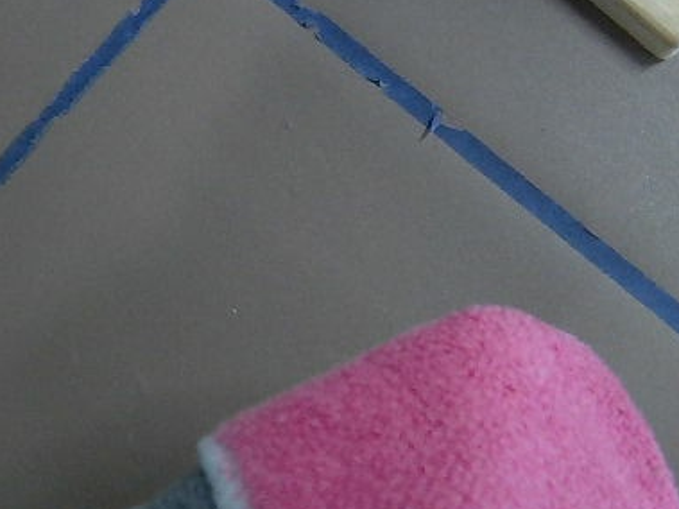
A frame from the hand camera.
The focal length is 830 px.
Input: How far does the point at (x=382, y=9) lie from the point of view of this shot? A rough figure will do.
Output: 35 cm.
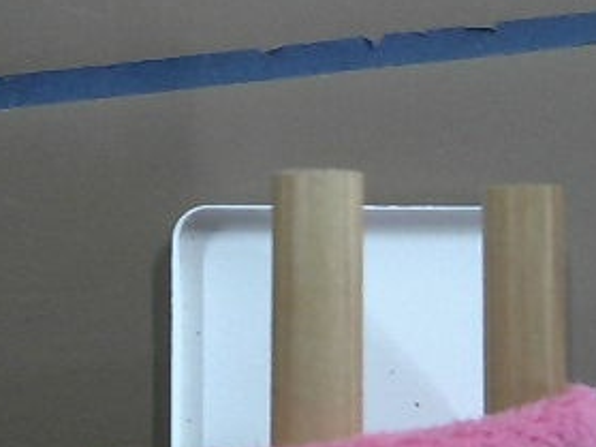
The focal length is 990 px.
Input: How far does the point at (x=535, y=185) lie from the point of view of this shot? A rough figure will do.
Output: 30 cm.
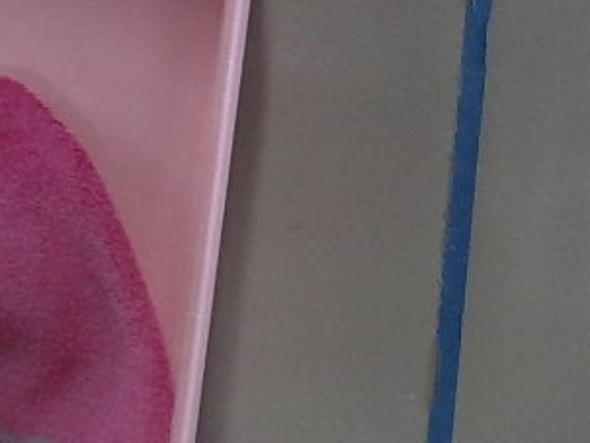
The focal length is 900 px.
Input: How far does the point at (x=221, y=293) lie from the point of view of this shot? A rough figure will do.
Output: 36 cm.
